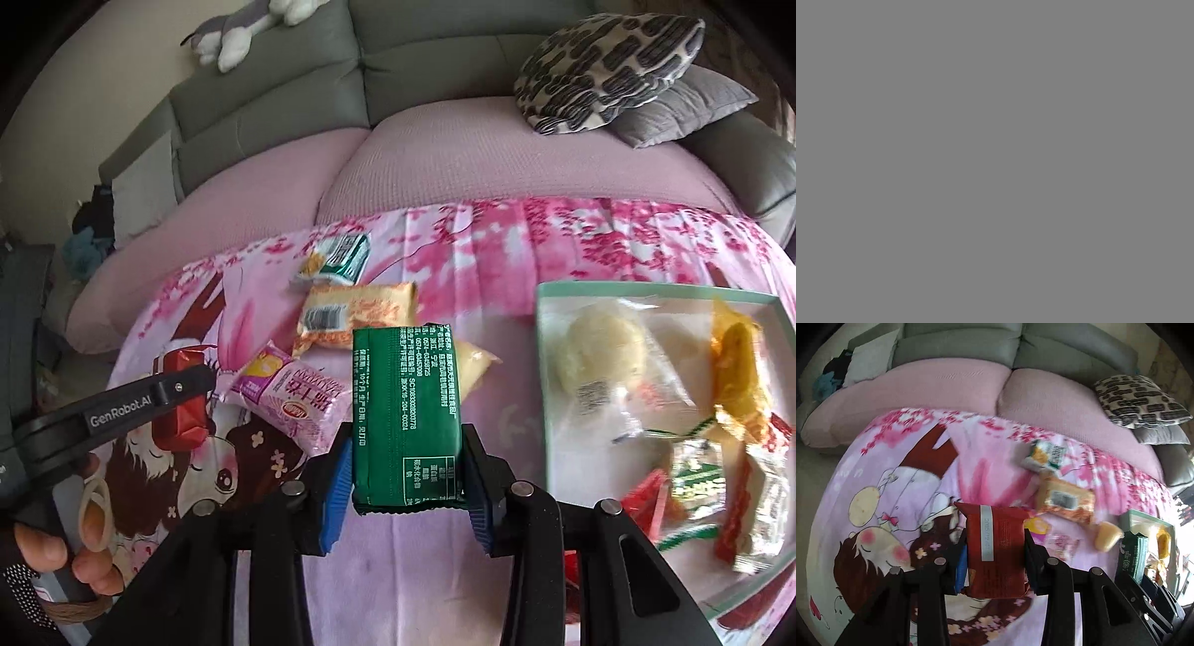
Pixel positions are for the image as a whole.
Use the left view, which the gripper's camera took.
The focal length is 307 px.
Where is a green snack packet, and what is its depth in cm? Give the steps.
Location: (406, 412)
Endpoints: (352, 422), (459, 415)
Size in pixels = √((459 - 352)² + (422 - 415)²) = 107 px
True size ≈ 3.9 cm
Distance = focal length × true size / size in pixels = 307 × 3.9 / 107 = 11.2 cm
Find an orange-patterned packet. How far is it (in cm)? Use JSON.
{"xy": [356, 313], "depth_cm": 21.0}
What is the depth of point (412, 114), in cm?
58.5
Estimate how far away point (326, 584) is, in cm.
14.5
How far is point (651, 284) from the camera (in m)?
0.166
